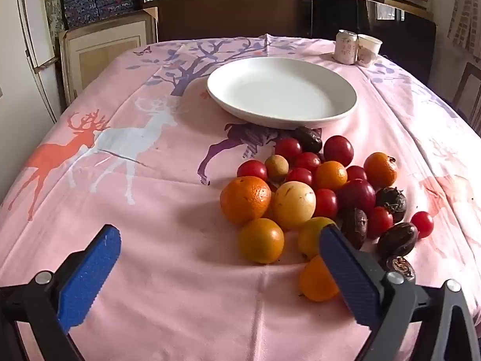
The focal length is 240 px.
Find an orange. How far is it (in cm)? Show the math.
Location: (245, 199)
Opposite edges: (222, 209), (269, 187)
Span in pixels = √((269 − 222)² + (209 − 187)²) = 52 px
Real span ≈ 4.6 cm
Distance = focal length × real span ÷ span in pixels = 240 × 4.6 ÷ 52 = 21.2 cm
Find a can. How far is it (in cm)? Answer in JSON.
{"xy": [345, 48], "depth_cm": 54.2}
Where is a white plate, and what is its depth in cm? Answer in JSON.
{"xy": [267, 91], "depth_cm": 42.0}
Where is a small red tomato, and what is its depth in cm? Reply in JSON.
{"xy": [422, 219], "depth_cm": 17.7}
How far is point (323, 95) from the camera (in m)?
0.405
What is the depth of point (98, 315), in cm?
14.7
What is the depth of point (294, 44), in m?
0.676
